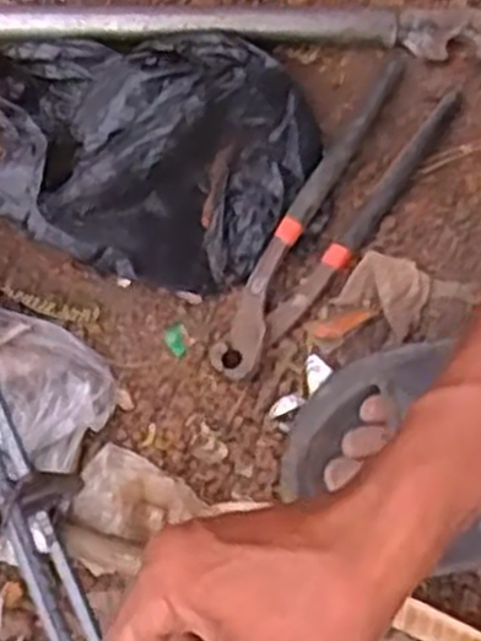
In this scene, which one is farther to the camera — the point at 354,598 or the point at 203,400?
the point at 203,400

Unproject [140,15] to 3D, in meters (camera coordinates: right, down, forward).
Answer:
(-0.061, -0.189, 0.580)

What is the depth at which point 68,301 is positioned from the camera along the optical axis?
0.598m

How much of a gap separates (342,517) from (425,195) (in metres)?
0.297

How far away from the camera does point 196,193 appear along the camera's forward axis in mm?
594

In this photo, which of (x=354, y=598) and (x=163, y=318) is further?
(x=163, y=318)

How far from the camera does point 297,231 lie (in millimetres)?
590

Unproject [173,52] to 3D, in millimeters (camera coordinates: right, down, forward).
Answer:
(-39, -161, 566)

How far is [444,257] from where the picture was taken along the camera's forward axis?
1.960 feet

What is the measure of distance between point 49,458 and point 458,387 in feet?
0.889

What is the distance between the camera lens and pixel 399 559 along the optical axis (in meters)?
0.354

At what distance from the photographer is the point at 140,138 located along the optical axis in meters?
0.547

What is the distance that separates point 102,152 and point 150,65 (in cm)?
6.3

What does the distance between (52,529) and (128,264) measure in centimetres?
15.1

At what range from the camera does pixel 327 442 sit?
56.0 cm

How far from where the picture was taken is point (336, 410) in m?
0.558

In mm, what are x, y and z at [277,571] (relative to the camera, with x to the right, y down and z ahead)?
(12, 84, 354)

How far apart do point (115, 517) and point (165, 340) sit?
0.337ft

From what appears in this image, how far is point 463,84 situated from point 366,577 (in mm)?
364

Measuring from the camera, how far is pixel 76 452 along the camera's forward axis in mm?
563
